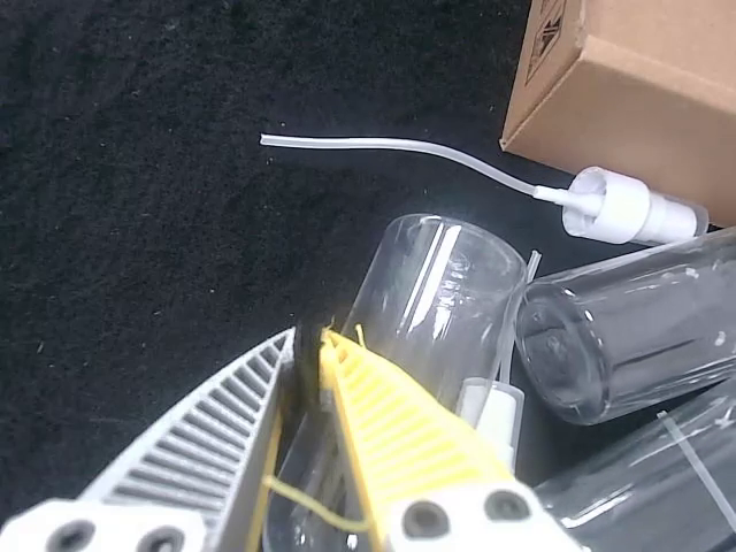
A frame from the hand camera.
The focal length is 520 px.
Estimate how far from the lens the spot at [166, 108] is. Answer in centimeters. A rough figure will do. I'd estimate 19 centimetres.
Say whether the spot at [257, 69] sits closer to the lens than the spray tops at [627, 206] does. no
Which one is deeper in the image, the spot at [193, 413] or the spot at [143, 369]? The spot at [143, 369], it's more distant.
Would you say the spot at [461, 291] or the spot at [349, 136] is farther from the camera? That would be the spot at [349, 136].
